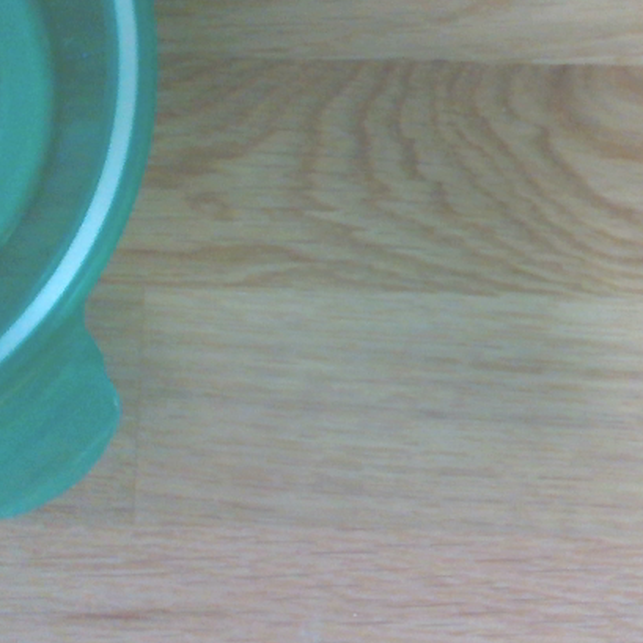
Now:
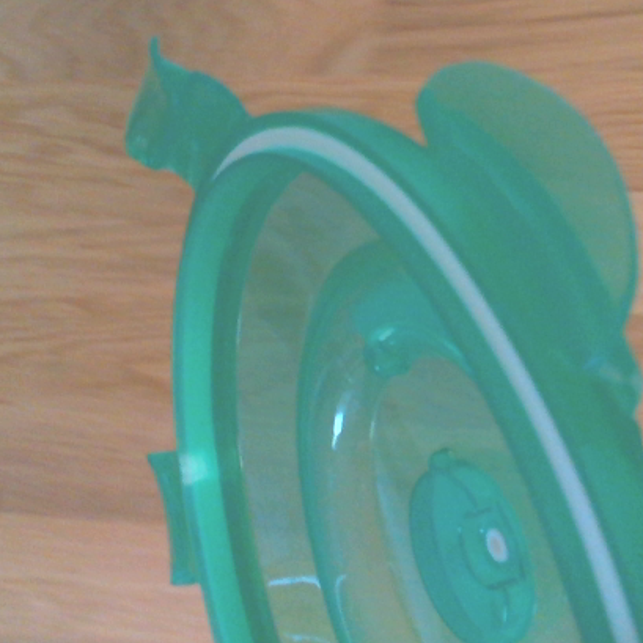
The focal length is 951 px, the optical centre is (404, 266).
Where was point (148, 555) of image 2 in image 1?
out of view
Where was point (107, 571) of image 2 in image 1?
out of view
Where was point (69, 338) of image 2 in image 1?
out of view
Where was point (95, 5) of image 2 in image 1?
out of view
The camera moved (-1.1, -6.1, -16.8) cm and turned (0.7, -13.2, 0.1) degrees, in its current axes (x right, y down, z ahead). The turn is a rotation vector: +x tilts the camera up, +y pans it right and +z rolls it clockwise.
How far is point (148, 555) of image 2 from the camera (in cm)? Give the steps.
In image 1: out of view, so can't triangulate
Depth ≈ 45.6 cm
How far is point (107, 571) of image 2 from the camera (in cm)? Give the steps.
In image 1: out of view, so can't triangulate
Depth ≈ 46.1 cm
